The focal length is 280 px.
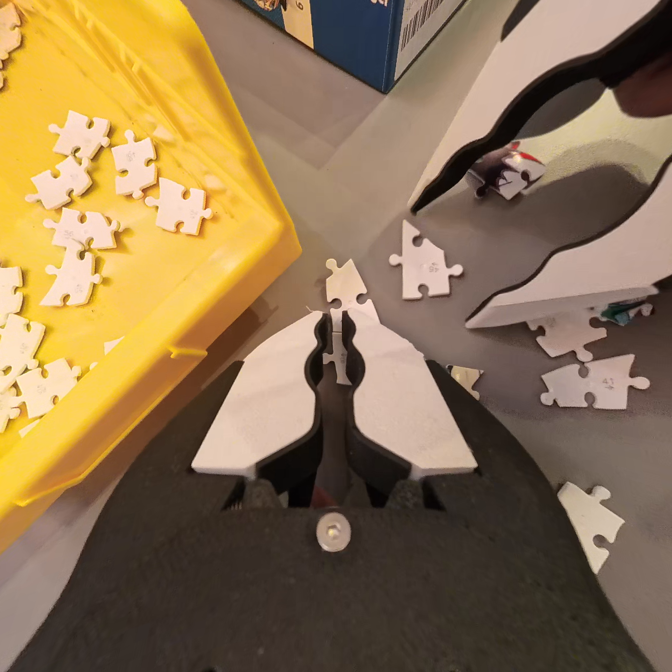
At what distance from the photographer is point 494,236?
14.4cm

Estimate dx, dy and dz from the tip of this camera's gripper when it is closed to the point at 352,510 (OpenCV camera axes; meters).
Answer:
(0.003, 0.042, -0.091)

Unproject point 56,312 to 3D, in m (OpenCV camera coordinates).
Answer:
(-0.157, -0.013, 0.158)

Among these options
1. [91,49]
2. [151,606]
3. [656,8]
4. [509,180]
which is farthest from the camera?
[509,180]

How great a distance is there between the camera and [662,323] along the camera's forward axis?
0.132 metres

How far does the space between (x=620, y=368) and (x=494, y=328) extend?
57mm

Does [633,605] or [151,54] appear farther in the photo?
[633,605]

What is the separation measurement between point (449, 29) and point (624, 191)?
13.1cm

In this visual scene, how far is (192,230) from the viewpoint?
15.3cm

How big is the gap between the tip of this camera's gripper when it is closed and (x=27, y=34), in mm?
272

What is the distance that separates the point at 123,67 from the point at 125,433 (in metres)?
0.137

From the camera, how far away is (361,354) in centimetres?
9.6

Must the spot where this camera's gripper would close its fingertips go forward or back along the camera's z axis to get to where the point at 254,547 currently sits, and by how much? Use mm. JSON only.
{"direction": "back", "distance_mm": 96}

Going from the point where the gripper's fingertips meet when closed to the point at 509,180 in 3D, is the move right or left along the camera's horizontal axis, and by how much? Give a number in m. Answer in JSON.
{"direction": "right", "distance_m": 0.088}

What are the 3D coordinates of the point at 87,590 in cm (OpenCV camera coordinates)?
(-4.0, 4.1, 4.5)

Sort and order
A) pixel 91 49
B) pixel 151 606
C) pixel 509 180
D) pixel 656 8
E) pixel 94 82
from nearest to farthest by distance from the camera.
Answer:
pixel 151 606, pixel 656 8, pixel 91 49, pixel 509 180, pixel 94 82

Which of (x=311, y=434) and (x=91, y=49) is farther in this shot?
(x=91, y=49)

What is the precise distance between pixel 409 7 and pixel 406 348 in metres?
0.153

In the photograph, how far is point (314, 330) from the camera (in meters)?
0.109

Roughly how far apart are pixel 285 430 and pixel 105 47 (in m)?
0.134

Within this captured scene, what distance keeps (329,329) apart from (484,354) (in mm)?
77

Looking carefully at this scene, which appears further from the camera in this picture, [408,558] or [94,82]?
[94,82]

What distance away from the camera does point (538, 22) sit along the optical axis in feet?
0.272

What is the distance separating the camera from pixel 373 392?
3.20 inches

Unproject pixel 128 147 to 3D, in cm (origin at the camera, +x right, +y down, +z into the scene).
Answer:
(-12.0, -10.9, 16.2)

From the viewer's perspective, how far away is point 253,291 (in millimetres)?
118

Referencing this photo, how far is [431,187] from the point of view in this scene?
0.126m
